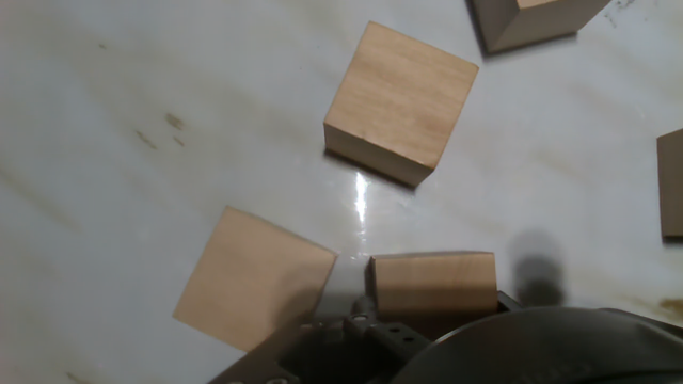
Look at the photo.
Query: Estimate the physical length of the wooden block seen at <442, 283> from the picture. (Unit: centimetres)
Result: 4.5 centimeters.
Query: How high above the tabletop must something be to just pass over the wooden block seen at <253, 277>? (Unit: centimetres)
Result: 4.9 centimeters.
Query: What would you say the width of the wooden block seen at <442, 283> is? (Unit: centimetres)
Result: 2.2 centimeters.
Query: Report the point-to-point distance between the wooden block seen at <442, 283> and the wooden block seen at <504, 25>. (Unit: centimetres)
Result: 12.2 centimeters.
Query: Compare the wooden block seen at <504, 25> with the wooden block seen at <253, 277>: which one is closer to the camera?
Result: The wooden block seen at <253, 277>.
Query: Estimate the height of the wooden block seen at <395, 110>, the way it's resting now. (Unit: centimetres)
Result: 4.9 centimeters.
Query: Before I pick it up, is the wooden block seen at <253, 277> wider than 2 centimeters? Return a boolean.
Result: True
